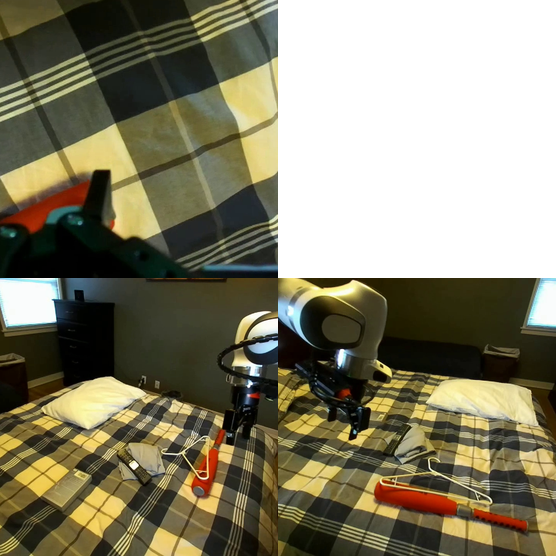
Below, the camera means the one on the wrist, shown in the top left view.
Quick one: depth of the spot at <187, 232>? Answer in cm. It's about 50.5 cm away.
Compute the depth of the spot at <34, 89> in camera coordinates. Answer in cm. The spot at <34, 89> sits about 46.6 cm away.
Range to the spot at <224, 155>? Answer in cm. Estimated at 51.7 cm.
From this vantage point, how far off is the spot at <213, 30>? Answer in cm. About 49.9 cm from the camera.
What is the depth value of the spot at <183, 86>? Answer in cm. Roughly 49.2 cm from the viewpoint.
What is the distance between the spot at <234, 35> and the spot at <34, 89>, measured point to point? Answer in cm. About 27.0 cm.
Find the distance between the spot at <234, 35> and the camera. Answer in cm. About 50.2 cm from the camera.
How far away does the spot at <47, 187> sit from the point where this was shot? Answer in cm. It's roughly 47.5 cm from the lens.
